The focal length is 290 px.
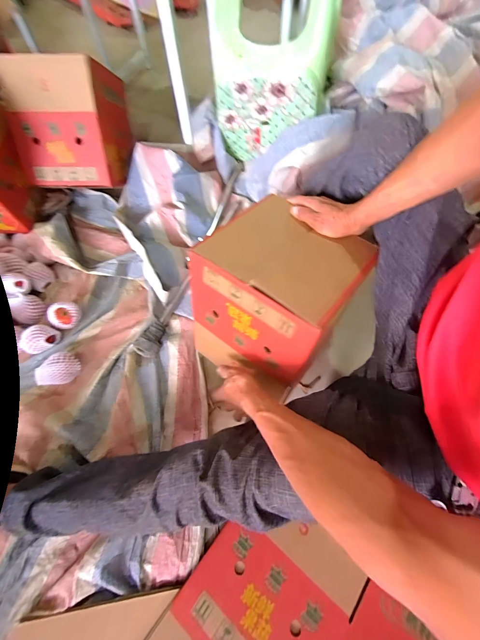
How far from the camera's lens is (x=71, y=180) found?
0.844 m

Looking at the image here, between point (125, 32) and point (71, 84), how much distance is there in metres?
1.518

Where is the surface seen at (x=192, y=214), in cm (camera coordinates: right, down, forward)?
(-14.3, -32.1, 87.9)

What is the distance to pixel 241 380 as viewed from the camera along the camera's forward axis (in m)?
0.474

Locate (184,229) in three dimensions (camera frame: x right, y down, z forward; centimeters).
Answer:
(-16.7, -26.9, 86.3)

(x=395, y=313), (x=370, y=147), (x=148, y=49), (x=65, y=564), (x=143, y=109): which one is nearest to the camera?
(x=395, y=313)

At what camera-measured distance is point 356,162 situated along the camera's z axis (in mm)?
500

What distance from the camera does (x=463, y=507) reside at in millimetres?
282

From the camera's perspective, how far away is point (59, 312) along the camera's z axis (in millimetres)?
738

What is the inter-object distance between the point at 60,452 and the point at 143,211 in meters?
0.724

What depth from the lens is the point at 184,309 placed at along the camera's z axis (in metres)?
0.781

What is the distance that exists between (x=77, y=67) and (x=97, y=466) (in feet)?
3.133

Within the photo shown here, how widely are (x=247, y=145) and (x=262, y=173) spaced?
0.171m

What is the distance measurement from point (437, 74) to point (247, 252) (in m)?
0.831

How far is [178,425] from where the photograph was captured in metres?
0.656

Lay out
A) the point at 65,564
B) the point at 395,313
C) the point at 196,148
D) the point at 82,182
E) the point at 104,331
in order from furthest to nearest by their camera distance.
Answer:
the point at 196,148
the point at 82,182
the point at 104,331
the point at 65,564
the point at 395,313

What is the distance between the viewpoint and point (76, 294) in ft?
2.764

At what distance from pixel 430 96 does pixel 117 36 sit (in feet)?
6.562

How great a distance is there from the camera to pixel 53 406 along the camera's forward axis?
665mm

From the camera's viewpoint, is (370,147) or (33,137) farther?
(33,137)

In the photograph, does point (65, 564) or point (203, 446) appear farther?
point (65, 564)

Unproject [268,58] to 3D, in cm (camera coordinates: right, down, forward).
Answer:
(7.6, -70.2, 77.4)

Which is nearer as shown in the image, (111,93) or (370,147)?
(370,147)
